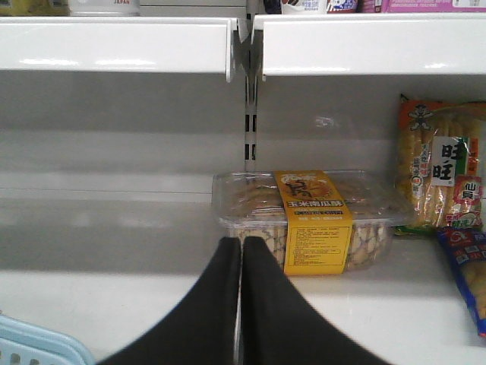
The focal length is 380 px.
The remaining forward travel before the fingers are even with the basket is 138 mm.
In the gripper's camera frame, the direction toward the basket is down.
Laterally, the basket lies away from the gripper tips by 174 mm to the left.
